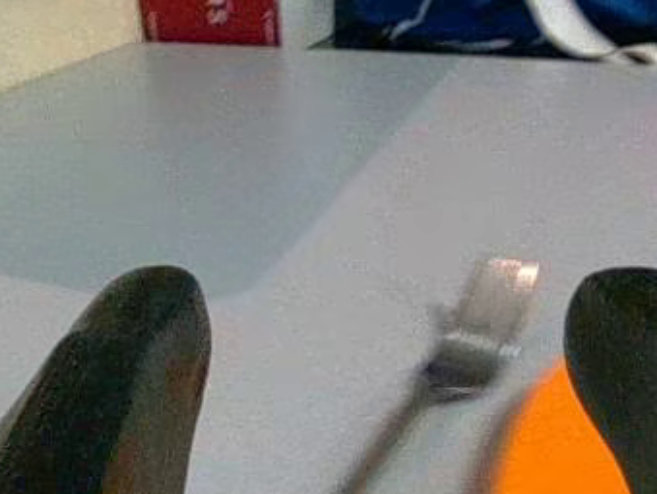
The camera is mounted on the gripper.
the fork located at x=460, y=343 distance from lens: 25.9 centimetres
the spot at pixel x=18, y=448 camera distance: 6.3 centimetres
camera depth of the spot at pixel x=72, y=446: 6.3 centimetres
